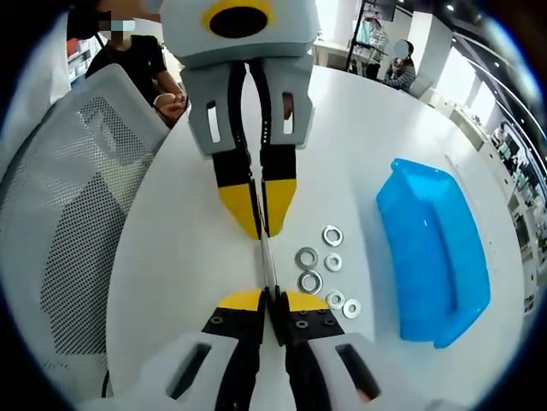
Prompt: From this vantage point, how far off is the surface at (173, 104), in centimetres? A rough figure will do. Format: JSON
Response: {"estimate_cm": 54}

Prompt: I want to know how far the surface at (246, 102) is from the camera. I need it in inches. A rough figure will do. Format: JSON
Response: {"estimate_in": 11}

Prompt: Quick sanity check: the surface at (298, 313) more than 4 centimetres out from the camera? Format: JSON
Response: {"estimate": true}

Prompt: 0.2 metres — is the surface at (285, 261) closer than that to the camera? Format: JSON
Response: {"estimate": true}

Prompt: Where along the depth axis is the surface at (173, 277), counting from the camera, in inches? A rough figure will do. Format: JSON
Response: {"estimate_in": 5}

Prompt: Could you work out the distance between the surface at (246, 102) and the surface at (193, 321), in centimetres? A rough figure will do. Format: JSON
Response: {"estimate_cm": 32}

